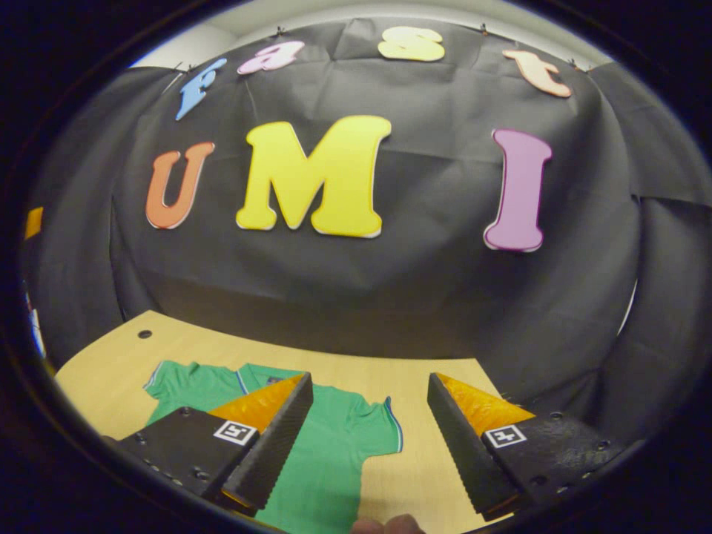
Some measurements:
In this image, the depth of the surface at (461, 298) is roughly 0.49 metres.
The distance between the camera and the surface at (538, 361) comes out to 0.49 metres.
The surface at (433, 115) appears at a camera distance of 0.37 metres.
